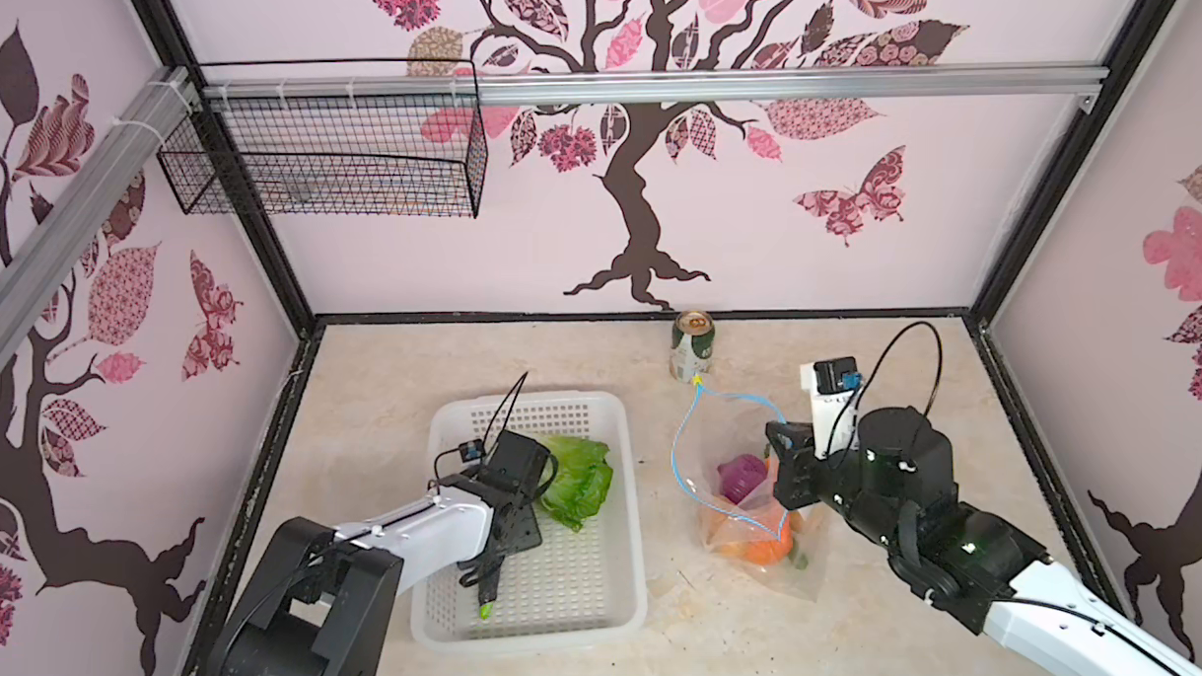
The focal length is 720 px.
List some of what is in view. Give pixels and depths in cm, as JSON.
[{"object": "green beverage can", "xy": [698, 324], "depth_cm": 107.5}]
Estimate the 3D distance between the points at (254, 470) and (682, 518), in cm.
66.9
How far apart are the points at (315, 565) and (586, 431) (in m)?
0.536
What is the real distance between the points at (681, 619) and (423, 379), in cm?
56.2
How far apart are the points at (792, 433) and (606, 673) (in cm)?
38.6
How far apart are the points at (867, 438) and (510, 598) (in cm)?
53.5
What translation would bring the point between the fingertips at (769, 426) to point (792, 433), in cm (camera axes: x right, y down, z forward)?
0.9, 0.3, -6.4
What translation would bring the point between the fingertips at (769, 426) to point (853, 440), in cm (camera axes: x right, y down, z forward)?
6.2, 0.8, -8.6
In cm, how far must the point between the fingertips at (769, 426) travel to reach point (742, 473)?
16.3
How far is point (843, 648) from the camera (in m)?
0.882
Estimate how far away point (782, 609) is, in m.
0.912
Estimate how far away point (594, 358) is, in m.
1.191
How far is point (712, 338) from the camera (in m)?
1.079
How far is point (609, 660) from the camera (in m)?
0.874
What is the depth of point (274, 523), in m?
1.002
